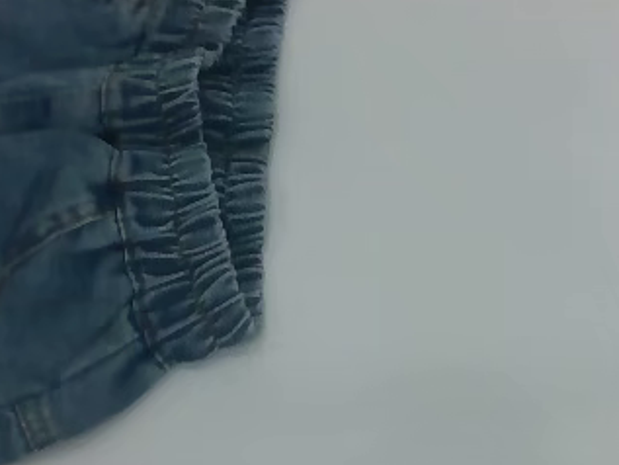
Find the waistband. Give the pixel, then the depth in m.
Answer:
(196, 172), 0.513 m

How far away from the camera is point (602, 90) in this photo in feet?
1.785

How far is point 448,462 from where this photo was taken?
0.436 meters

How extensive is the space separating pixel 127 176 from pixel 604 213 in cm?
20.2

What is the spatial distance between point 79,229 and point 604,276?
0.715 ft

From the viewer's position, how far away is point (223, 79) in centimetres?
55.5

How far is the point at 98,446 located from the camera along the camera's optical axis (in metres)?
0.452

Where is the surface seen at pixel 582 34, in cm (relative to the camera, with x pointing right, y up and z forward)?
(12.8, 9.2, 56.7)

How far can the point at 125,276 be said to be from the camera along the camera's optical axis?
488 mm

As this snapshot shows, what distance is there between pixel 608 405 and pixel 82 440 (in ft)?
0.659

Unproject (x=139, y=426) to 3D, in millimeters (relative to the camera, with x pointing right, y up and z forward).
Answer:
(-66, -75, 455)

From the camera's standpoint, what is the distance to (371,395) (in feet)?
1.495

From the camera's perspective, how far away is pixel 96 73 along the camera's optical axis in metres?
0.558

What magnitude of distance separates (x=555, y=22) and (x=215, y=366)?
0.240m

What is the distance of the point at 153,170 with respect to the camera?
51.3 cm
